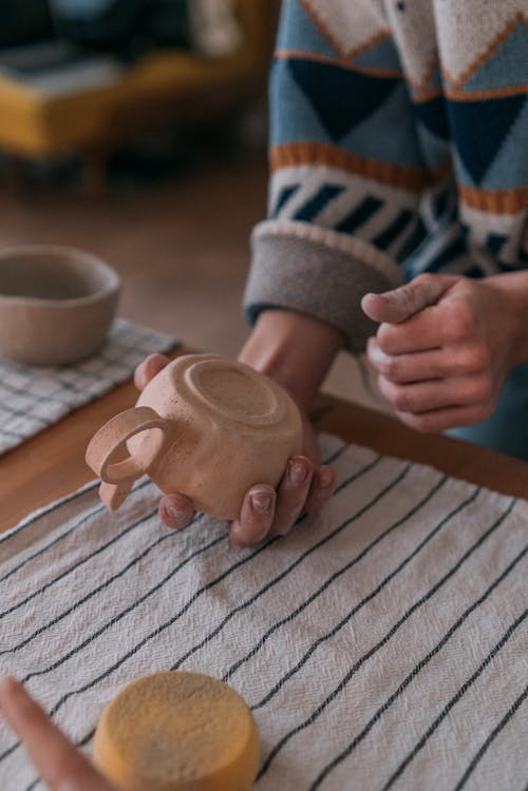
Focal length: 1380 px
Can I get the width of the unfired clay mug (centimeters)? 9.2
